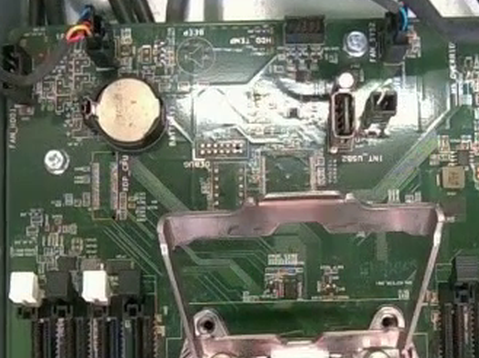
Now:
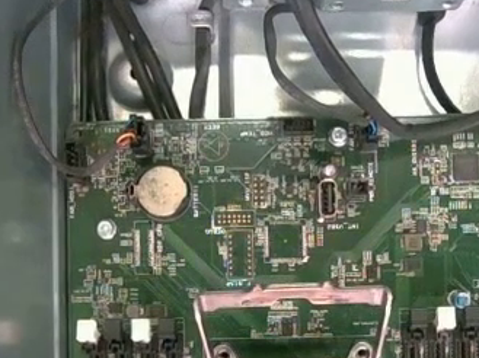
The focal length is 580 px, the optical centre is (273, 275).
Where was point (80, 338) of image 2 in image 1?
[15, 297]
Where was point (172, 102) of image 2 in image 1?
[145, 9]
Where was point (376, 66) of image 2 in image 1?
out of view
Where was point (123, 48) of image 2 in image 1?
out of view
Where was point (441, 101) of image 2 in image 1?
out of view
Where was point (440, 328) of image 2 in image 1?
out of view
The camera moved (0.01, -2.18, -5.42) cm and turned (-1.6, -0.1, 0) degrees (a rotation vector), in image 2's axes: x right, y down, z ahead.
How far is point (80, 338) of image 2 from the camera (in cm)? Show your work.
In image 1: (15, 297)
Lens distortion: small
With the camera's turn undone = (15, 297) rotated by (1.6, 0.1, 0) degrees = (16, 281)
Shift in x = 16 - 80 = -64 px
Pixels from centre = 16 - 273 = -257 px
Depth = (focal length * move right - pixels from centre * move ahead) / shift = (580 * 0.01 - (-257) * (-5.42)) / (-64) = (5.8 - 1392.94) / (-64) = -1387.14 / (-64) = 21.7 cm
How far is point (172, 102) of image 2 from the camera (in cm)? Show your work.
In image 1: (145, 9)
Lens distortion: small
With the camera's turn undone = (145, 9) rotated by (1.6, 0.1, 0) degrees = (144, -11)
Shift in y = -11 - 102 = -113 px
Pixels from centre = -11 - 275 = -286 px
Depth = (focal length * move down - pixels from centre * move ahead) / shift = (580 * (-2.18) - (-286) * (-5.42)) / (-113) = (-1264.4 - 1550.12) / (-113) = -2814.52 / (-113) = 24.9 cm
